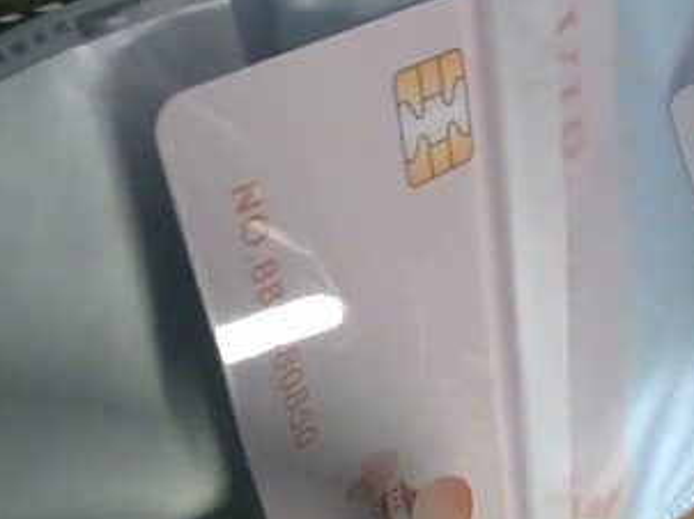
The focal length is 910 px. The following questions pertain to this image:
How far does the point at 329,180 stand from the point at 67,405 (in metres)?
0.03

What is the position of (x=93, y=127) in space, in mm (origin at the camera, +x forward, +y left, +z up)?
(67, 19, 10)

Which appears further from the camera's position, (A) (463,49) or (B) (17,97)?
(A) (463,49)

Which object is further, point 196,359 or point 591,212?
point 591,212

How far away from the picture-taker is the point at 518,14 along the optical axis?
8.7 centimetres

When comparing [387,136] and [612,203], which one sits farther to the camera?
[612,203]

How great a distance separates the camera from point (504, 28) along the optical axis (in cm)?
8.7

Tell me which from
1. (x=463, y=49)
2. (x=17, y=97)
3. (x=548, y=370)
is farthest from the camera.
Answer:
(x=548, y=370)

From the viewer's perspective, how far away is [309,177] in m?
0.08

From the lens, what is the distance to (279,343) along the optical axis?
8.0 centimetres

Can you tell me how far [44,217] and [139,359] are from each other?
0.01m

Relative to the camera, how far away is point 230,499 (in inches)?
3.38

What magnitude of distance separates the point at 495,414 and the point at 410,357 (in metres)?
0.02

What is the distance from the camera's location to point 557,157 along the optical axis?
9.7 cm

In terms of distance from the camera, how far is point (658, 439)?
0.13 meters

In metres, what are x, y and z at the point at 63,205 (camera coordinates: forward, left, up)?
(0.068, 0.021, 0.004)

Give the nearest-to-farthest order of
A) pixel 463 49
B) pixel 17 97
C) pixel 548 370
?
pixel 17 97, pixel 463 49, pixel 548 370

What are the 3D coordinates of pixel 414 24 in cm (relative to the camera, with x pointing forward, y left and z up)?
(8.0, -0.6, 2.1)

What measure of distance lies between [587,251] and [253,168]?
4.7 cm

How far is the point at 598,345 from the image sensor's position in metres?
0.11

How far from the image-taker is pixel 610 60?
9.9 cm

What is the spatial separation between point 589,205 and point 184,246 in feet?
0.16
